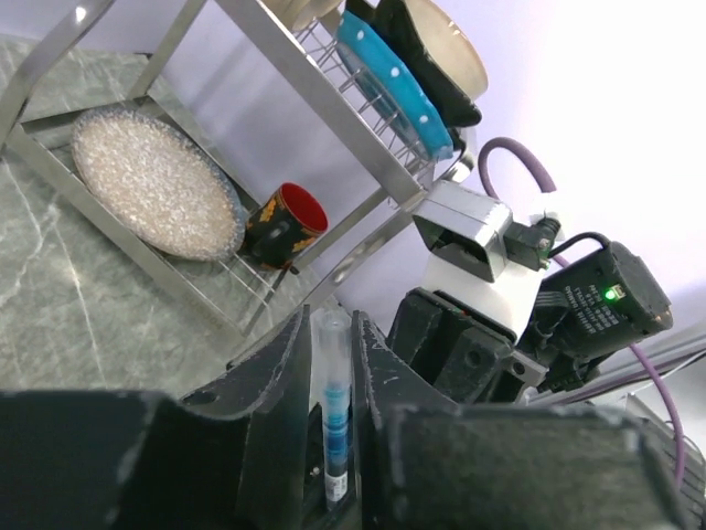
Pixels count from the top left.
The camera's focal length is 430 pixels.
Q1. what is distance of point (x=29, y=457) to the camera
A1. 3.1 cm

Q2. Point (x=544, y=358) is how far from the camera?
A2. 28.1 cm

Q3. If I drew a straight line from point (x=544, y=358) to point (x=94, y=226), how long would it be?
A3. 55.7 cm

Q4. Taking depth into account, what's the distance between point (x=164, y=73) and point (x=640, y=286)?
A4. 93.5 cm

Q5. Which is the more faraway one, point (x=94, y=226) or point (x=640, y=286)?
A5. point (x=94, y=226)

